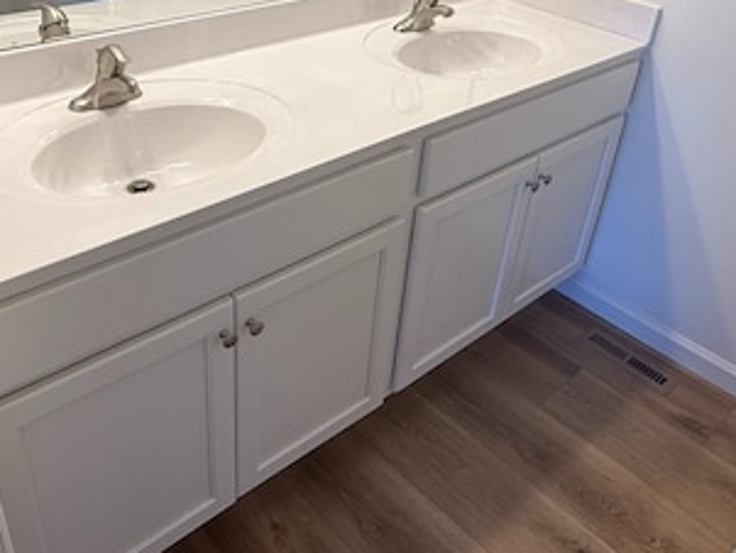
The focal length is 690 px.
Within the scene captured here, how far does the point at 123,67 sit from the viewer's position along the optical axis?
120 centimetres

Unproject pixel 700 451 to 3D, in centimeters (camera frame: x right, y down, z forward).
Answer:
(80, 41, 184)

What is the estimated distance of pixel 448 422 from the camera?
1823 millimetres

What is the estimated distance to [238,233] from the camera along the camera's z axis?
3.49ft

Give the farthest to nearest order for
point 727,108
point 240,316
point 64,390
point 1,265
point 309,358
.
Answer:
point 727,108, point 309,358, point 240,316, point 64,390, point 1,265

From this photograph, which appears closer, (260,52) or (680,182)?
(260,52)

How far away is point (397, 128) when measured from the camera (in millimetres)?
1234

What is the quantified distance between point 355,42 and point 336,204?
0.62m

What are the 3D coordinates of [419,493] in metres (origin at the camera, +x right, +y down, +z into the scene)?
(0.11, 0.47, 1.66)

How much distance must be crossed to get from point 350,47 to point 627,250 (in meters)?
1.02

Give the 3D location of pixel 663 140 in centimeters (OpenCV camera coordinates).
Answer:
(77, -37, 184)

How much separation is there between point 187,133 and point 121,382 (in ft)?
1.62

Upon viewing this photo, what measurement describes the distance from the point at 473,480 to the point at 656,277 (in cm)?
80

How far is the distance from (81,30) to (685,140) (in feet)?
4.83

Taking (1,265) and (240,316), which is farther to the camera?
(240,316)

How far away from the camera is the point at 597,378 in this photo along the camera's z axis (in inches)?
78.7

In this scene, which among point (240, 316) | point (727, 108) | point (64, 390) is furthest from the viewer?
point (727, 108)

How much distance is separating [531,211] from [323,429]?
72 cm

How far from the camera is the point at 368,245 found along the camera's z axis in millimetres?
1322

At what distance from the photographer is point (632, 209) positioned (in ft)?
6.54

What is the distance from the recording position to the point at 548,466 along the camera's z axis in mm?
1752

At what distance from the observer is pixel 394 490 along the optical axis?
5.43ft
